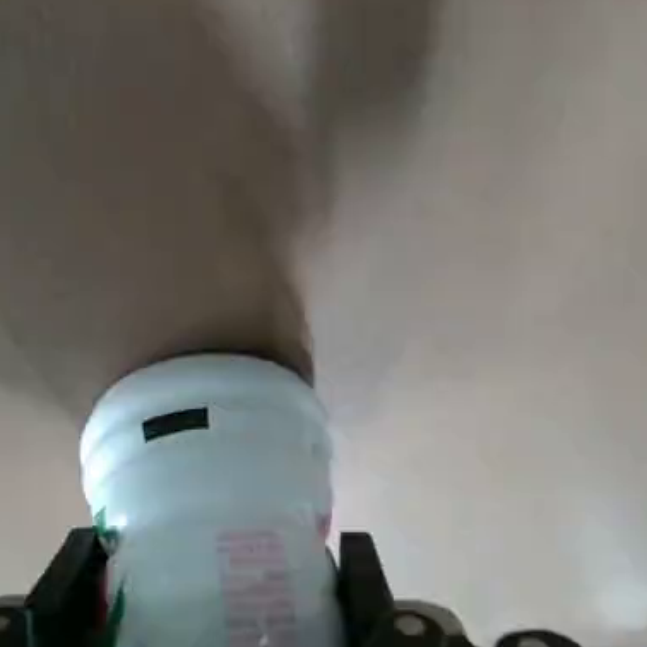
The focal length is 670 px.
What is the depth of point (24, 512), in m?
0.208
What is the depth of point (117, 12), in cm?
8.5
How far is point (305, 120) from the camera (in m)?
0.103
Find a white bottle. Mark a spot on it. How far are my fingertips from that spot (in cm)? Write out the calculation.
Where the fingertips would meet: pixel (224, 558), depth: about 15.6 cm
White bottle: pixel (206, 449), depth: about 13.9 cm
Ahead = object depth - fingertip depth = 13.9 - 15.6 = -1.7 cm
Right of the fingertips: about -0.3 cm
Down from the fingertips: about -2.9 cm
Straight-line distance = sqrt(ahead^2 + right^2 + down^2) = sqrt((-1.7)^2 + (-0.3)^2 + (-2.9)^2) = 3.4 cm
